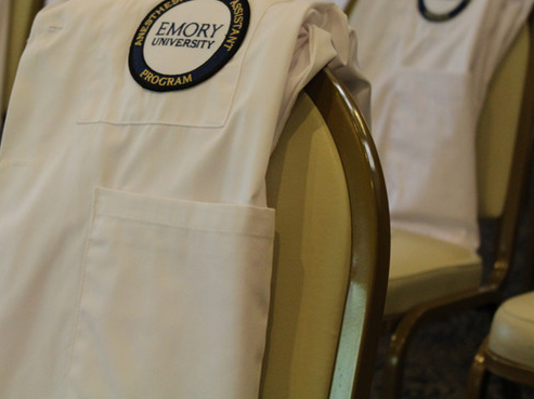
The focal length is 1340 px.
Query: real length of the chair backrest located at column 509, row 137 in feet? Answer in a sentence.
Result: At full length, the chair backrest located at column 509, row 137 measures close to 1.5 feet.
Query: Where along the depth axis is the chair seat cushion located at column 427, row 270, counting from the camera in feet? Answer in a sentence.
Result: The camera sees the chair seat cushion located at column 427, row 270 at a depth of 6.7 feet.
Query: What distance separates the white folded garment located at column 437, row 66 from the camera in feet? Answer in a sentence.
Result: The white folded garment located at column 437, row 66 appears at a camera distance of 7.6 feet.
